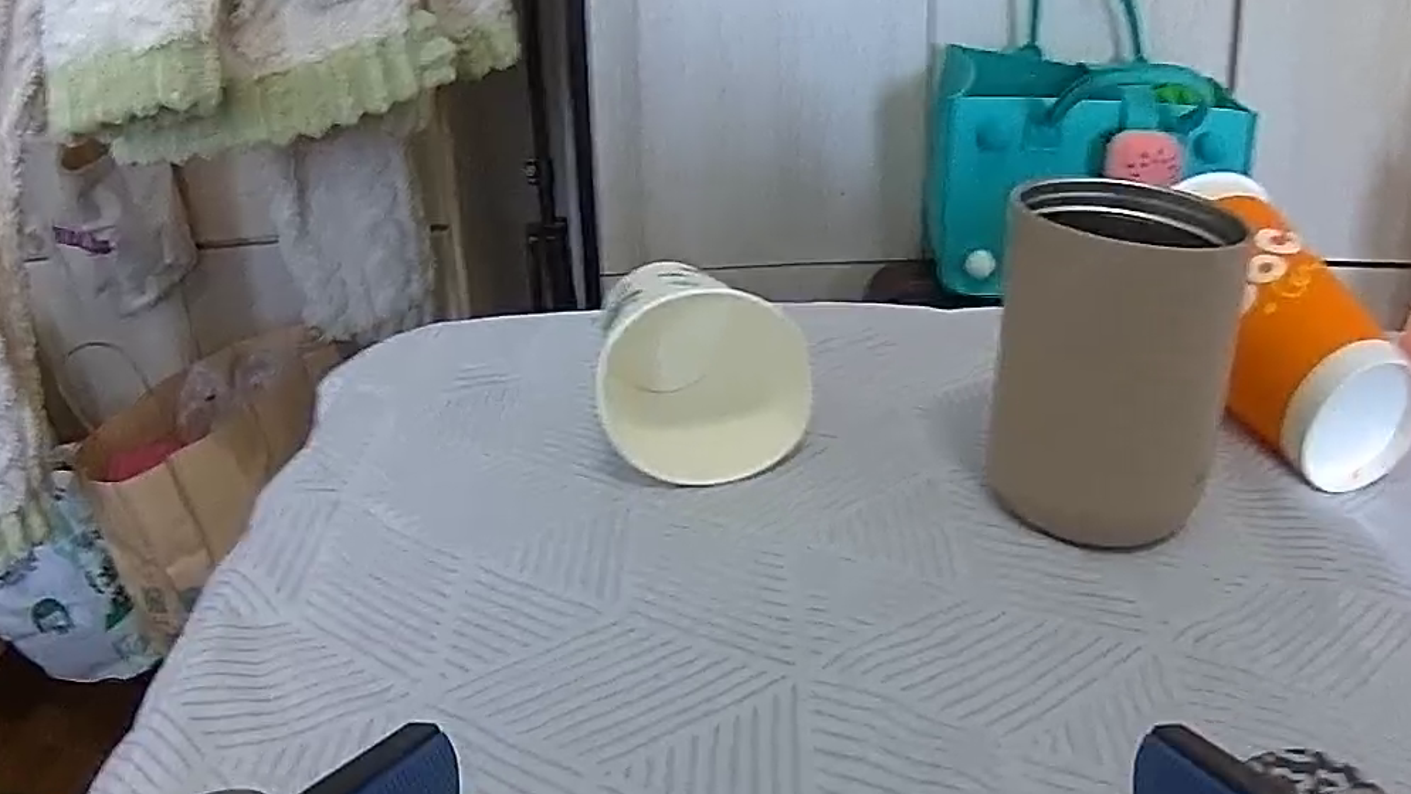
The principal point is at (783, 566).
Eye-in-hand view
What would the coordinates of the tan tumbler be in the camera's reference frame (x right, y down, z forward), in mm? 94, -59, 281
